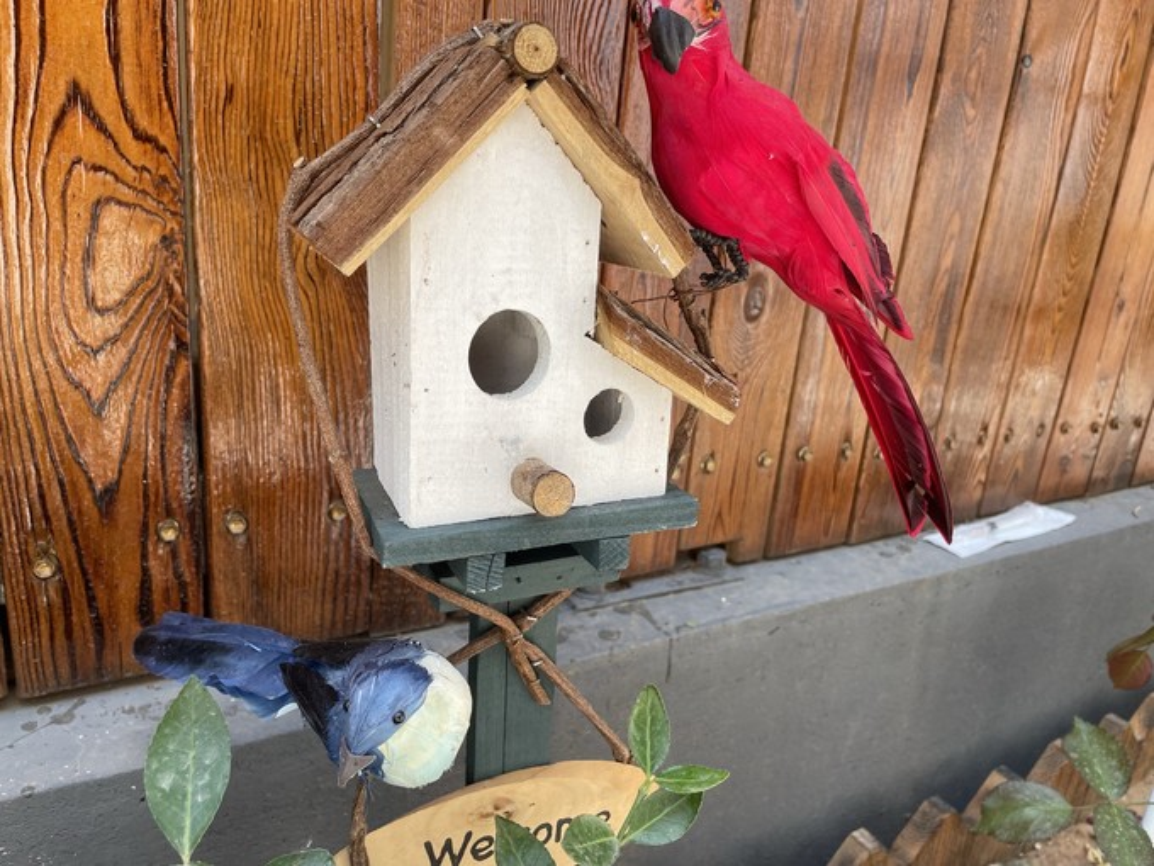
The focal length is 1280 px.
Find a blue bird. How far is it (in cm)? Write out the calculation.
Location: (330, 691)
Edges: (140, 634), (462, 732)
Size in the image = √((462 - 140)² + (732 - 634)²) = 337 px
Physical size ≈ 12.7 cm
Distance = focal length · physical size / size in the image = 1280 · 12.7 / 337 = 48.2 cm
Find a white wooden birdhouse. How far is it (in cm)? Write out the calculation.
Location: (508, 291)
Edges: (453, 46), (555, 511)
Size in the image = √((555 - 453)² + (511 - 46)²) = 476 px
Physical size ≈ 17.9 cm
Distance = focal length · physical size / size in the image = 1280 · 17.9 / 476 = 48.1 cm
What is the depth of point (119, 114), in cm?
56.0
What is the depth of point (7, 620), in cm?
60.4
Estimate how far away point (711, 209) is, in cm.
51.2
